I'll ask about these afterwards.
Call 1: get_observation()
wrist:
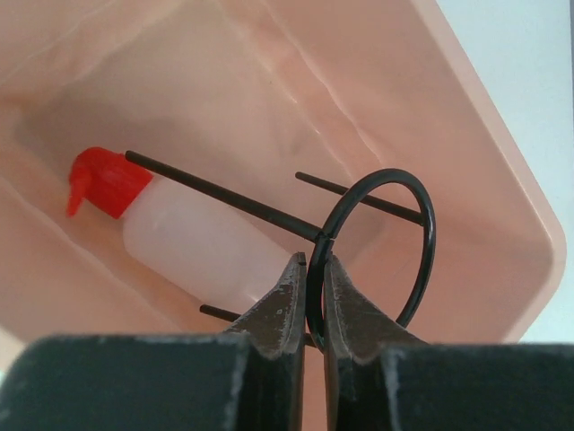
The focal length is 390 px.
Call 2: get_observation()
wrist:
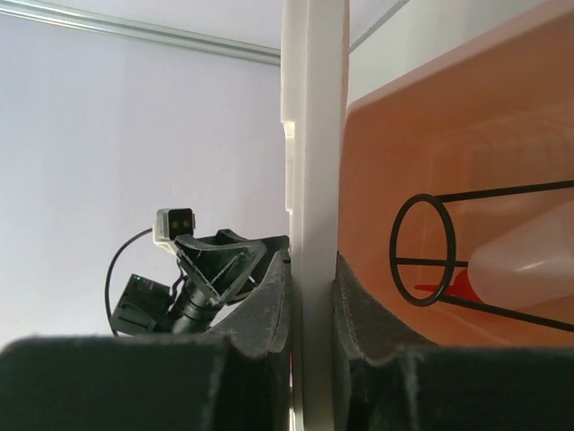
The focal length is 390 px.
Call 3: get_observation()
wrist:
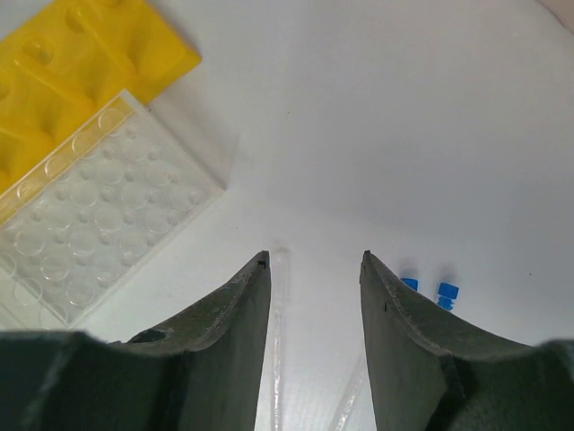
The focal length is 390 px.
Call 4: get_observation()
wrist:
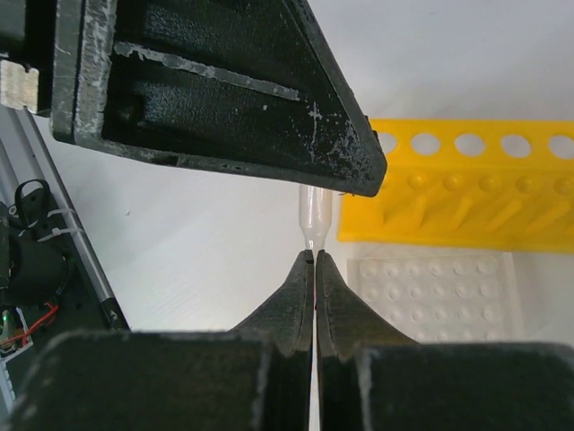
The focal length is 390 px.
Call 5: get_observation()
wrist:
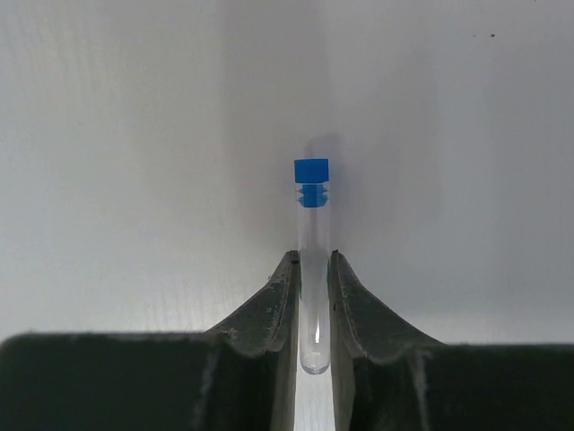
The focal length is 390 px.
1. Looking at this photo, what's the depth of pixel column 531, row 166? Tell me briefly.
The depth is 14.1 centimeters.
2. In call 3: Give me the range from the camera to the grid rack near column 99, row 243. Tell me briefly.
Roughly 25.1 centimeters from the viewpoint.
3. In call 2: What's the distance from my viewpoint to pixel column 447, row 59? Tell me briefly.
Roughly 23.2 centimeters.
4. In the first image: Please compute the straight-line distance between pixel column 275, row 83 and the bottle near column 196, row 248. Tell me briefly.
Somewhere around 13.7 centimeters.
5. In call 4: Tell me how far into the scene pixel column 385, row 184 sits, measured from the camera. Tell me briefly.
Its depth is about 35.5 centimeters.
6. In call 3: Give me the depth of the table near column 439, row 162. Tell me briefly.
It's about 26.2 centimeters away.
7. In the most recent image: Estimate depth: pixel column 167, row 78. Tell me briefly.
Estimated at 15.0 centimeters.
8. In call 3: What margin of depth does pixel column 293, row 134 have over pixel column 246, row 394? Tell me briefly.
Pixel column 293, row 134 is farther by 16.1 centimeters.
